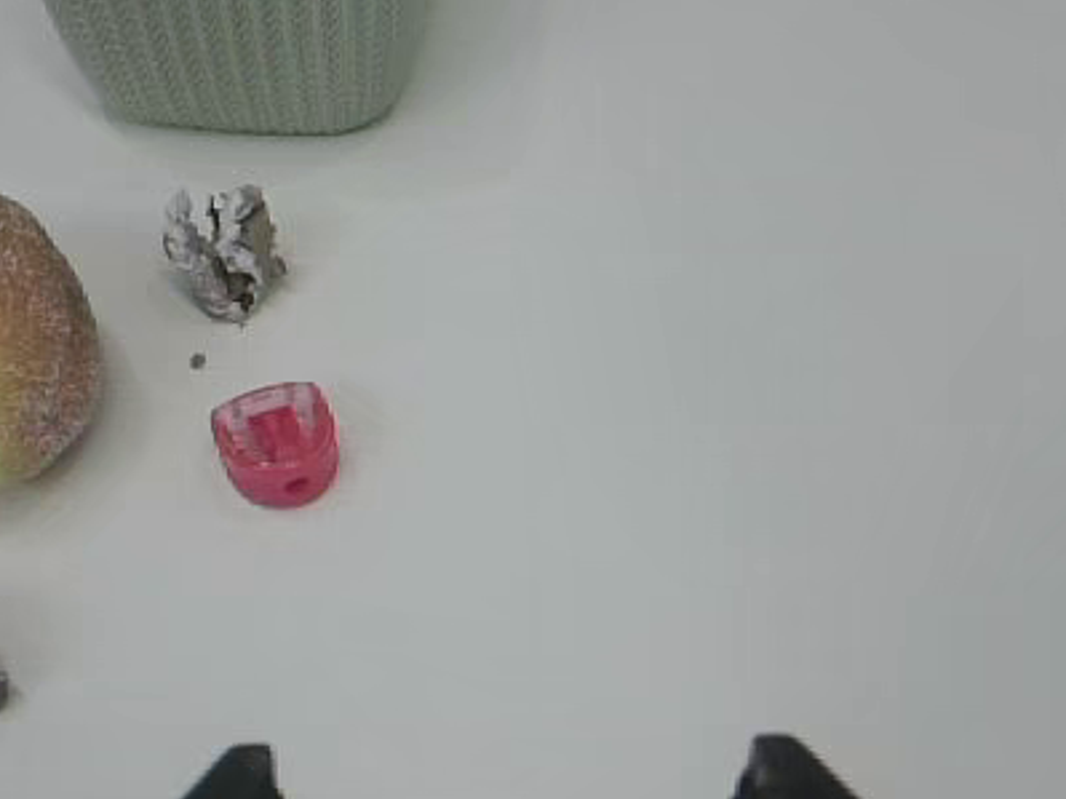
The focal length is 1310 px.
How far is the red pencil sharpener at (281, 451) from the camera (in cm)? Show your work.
Physical span ≈ 4.0 cm
Endpoints: (260, 388), (298, 502)
Apparent span = √((298 − 260)² + (502 − 388)²) = 120 px
Distance = focal length × physical span / apparent span = 1310 × 4.0 / 120 = 43.7 cm
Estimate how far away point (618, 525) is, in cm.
41.1
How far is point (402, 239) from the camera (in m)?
0.488
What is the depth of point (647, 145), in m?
0.525
